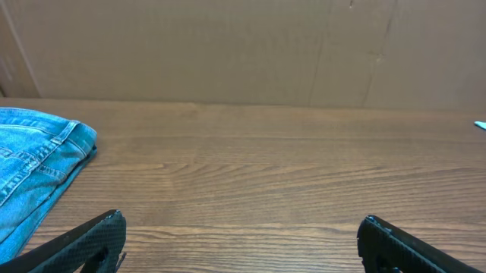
Looking at the gripper, you'd find the waistband @ (19, 117) off to the left in this shot.
Looking at the gripper, you'd find the blue cloth @ (48, 148) off to the left in this shot.
